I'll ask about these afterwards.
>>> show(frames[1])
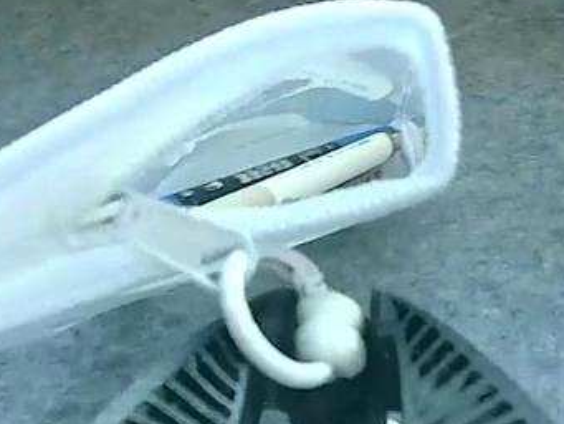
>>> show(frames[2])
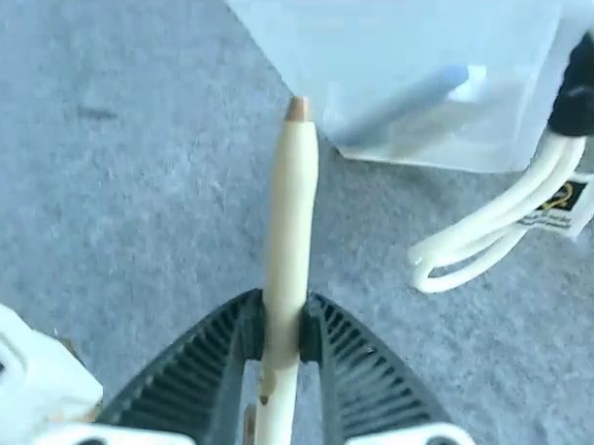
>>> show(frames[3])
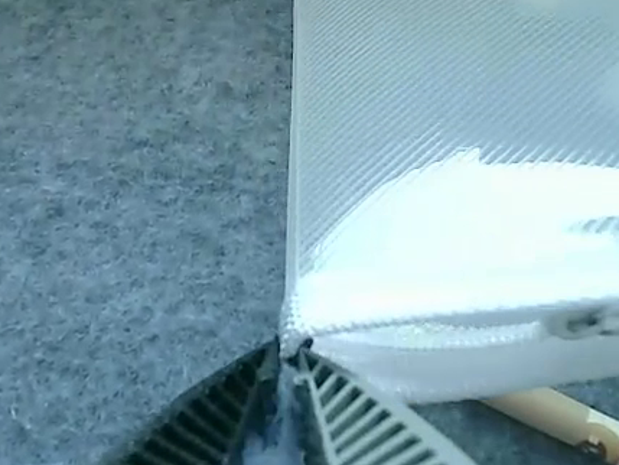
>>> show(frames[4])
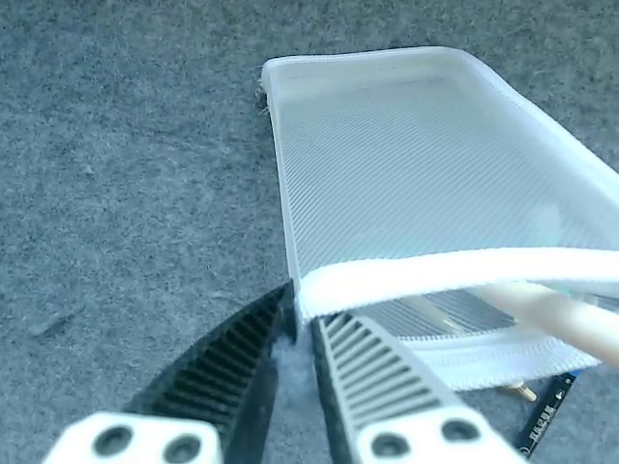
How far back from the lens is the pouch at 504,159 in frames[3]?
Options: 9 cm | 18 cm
18 cm
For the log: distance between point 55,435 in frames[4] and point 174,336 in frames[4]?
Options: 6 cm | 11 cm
11 cm
